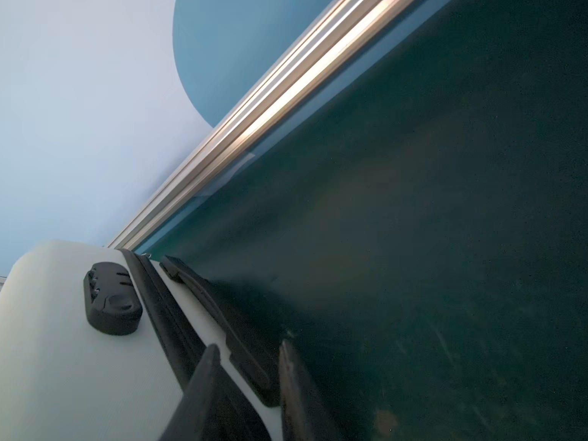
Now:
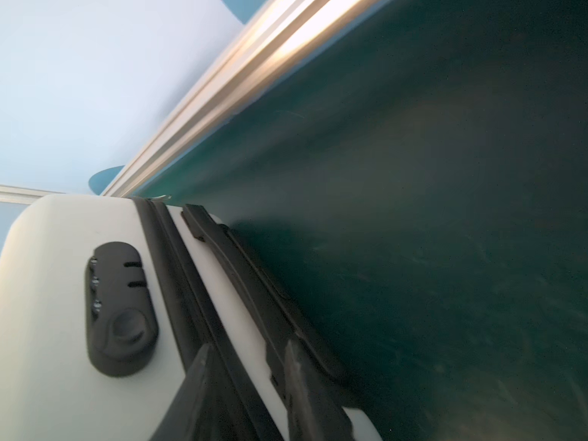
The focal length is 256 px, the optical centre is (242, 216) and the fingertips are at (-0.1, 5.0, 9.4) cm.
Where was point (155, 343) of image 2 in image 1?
[139, 317]
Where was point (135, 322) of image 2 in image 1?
[125, 300]
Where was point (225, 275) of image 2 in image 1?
[196, 301]
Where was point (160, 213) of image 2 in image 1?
[143, 261]
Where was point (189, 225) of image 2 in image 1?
[167, 271]
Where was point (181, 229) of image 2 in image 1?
[161, 273]
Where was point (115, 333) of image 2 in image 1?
[111, 303]
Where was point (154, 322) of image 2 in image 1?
[139, 304]
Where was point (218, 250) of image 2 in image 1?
[191, 280]
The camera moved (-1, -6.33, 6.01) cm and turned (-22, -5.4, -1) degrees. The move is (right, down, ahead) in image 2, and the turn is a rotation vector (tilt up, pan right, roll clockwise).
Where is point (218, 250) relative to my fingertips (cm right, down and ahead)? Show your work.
In image 1: (191, 280)
Lens distortion: small
Without the rotation = (191, 280) rotated by (22, 5.4, 1) degrees = (217, 179)
Parallax in y = 179 − 250 = -71 px
Pixels from centre = 179 − 216 = -37 px
Depth = (focal length × move down − pixels from centre × move ahead) / parallax = (256 × (-6.33) − (-37) × 6.01) / (-71) = (-1620.48 − (-222.37)) / (-71) = -1398.11 / (-71) = 19.7 cm
Right of the camera ≈ -1.9 cm
Down from the camera ≈ 2.4 cm
From the fingertips = (right, down, depth) − fingertips = (-1.9, 2.4, 19.7) − (-0.1, 5.0, 9.4) = (-1.8, -2.6, 10.3) cm
Between the fingers? no
